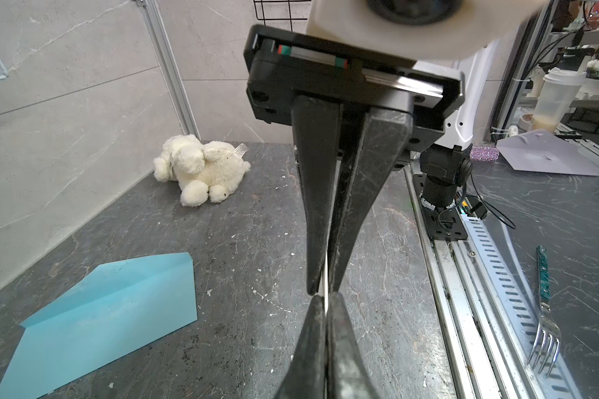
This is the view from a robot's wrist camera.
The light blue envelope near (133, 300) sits 17 inches from the gripper's fingertips.
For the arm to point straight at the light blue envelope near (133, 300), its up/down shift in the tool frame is 10 inches down.
